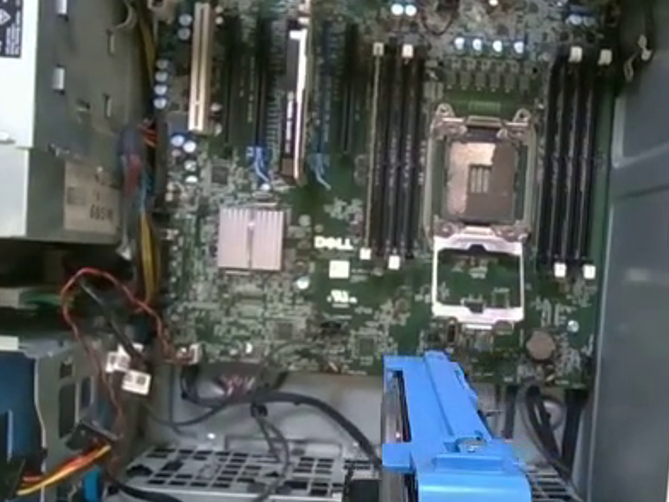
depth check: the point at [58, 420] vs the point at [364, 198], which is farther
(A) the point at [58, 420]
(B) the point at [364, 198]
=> (B)
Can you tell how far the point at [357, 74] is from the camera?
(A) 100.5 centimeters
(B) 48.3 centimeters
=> (B)
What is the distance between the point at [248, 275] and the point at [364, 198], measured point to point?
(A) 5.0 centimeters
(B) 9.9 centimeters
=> (B)
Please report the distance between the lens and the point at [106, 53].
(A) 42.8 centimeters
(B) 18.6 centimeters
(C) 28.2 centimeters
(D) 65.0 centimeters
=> (A)
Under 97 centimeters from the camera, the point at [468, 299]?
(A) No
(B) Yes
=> (B)
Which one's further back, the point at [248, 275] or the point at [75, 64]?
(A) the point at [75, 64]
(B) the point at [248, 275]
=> (B)
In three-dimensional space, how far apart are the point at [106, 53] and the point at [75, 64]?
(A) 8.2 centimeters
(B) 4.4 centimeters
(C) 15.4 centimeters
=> (B)
